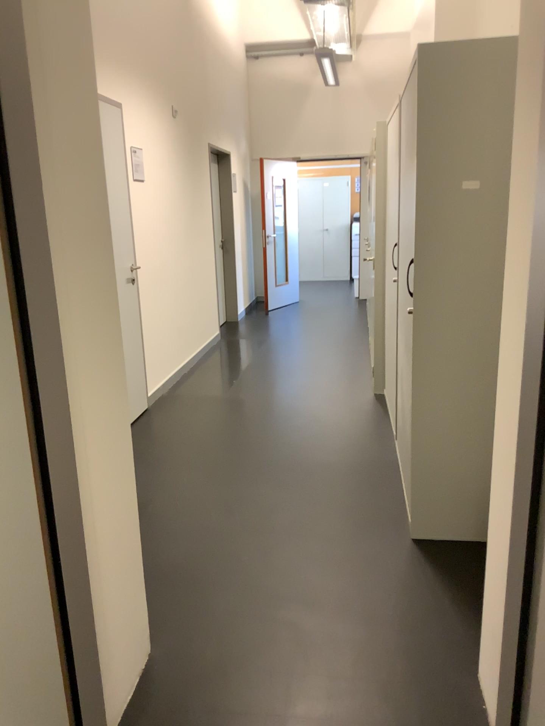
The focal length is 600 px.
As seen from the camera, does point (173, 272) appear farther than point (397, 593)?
Yes

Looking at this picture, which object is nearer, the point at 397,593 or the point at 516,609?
the point at 516,609

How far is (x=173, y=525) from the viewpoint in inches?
105

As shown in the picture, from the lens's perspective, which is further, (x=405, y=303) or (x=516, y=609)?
(x=405, y=303)

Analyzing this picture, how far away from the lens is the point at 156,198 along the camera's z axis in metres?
4.50

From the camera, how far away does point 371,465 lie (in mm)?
3225

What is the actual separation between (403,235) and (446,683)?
1.52 metres

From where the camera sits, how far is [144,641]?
187 centimetres

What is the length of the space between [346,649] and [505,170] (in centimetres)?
159

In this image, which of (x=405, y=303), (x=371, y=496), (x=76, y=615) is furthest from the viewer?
(x=371, y=496)

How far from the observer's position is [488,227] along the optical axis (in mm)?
2162

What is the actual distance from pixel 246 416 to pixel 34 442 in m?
2.95

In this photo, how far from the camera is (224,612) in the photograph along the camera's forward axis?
2062 mm

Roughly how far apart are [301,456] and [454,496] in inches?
42.3

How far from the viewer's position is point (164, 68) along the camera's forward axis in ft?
15.6

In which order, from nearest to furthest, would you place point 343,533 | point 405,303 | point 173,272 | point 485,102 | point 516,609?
1. point 516,609
2. point 485,102
3. point 405,303
4. point 343,533
5. point 173,272

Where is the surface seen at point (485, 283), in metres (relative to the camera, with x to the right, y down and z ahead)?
(0.78, -0.26, 2.20)

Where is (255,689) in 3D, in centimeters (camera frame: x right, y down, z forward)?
(-5, 96, 173)

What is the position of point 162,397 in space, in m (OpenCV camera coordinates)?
(-0.82, 0.31, 4.49)

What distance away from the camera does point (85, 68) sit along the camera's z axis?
1381 mm

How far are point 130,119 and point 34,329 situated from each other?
11.0 feet

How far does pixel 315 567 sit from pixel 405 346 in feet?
3.07

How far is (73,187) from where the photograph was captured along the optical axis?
1386mm
